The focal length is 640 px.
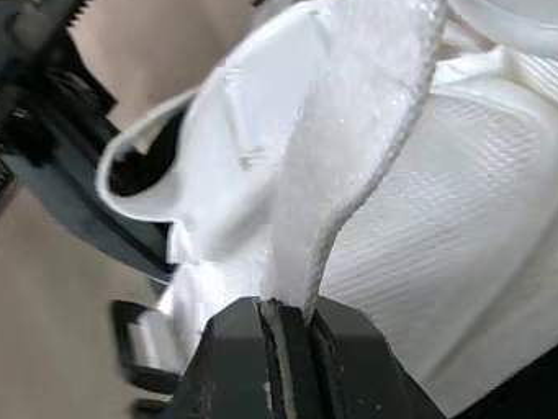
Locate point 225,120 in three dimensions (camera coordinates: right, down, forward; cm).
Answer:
(-1.3, -2.2, 15.8)

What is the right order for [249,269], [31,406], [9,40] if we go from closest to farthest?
[249,269] → [9,40] → [31,406]

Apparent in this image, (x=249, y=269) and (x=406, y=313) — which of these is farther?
(x=249, y=269)

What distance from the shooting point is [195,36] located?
0.256 m

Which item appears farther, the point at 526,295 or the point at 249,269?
the point at 249,269

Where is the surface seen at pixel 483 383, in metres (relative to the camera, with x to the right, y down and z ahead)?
(0.033, 0.029, 0.105)

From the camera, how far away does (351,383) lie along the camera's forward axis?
0.067 m

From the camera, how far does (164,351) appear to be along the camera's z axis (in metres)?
0.157

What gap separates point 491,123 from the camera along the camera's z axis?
113mm

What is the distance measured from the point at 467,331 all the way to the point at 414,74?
5.2 cm

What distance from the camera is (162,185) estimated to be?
172mm

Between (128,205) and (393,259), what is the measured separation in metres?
0.088

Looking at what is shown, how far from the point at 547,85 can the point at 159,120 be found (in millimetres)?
110

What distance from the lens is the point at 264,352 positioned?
7.0 centimetres

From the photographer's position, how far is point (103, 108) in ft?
0.715

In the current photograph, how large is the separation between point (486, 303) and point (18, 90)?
0.494 feet

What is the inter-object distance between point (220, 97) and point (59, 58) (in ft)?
0.250

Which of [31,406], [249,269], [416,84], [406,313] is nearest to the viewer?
[416,84]

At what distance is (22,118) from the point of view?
0.194 meters

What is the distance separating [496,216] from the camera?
0.345 ft

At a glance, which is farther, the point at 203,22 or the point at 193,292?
the point at 203,22

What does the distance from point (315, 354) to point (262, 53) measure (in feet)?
0.328

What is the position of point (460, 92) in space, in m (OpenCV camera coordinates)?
(0.033, -0.021, 0.120)
